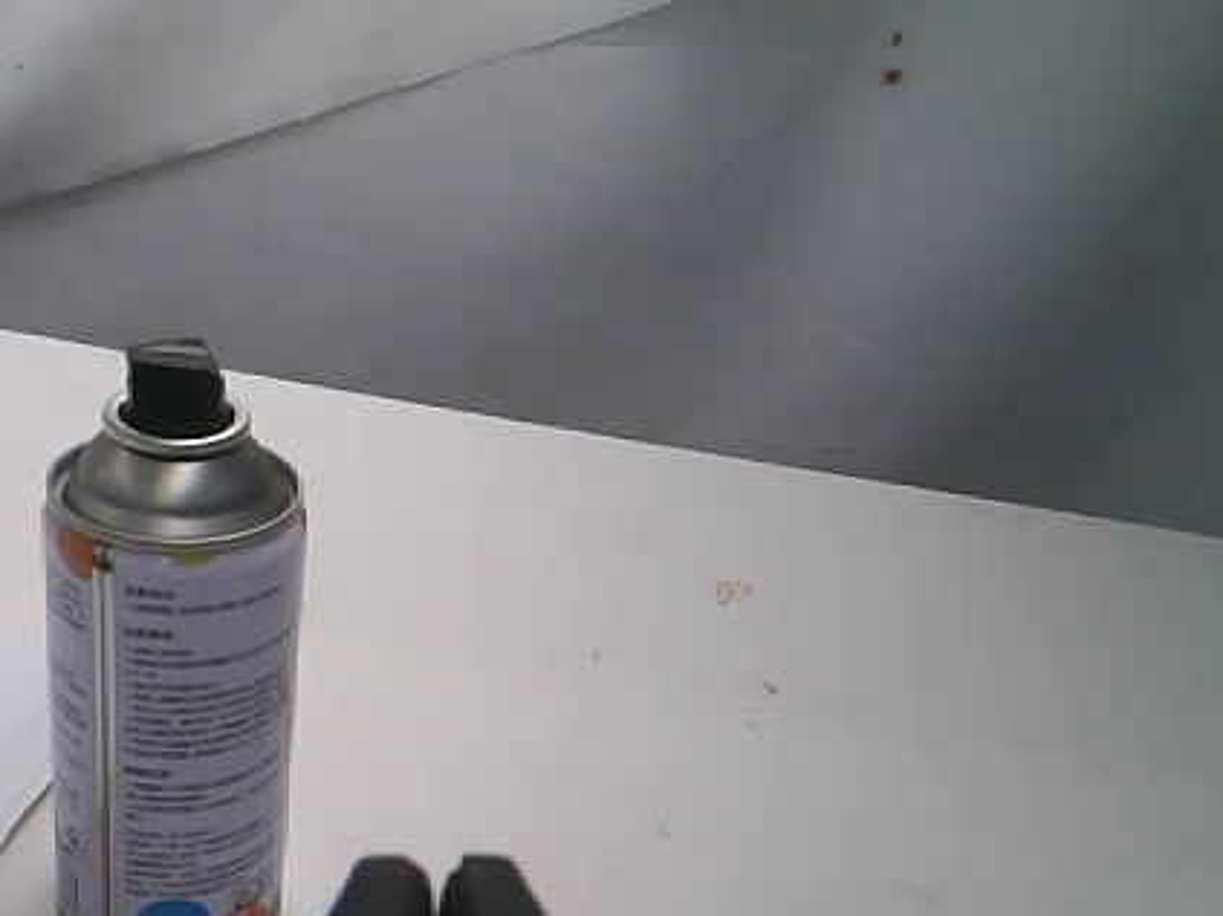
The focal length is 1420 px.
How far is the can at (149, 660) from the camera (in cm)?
35.2
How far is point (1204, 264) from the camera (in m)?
0.96
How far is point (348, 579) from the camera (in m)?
0.58
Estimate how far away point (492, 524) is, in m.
0.64
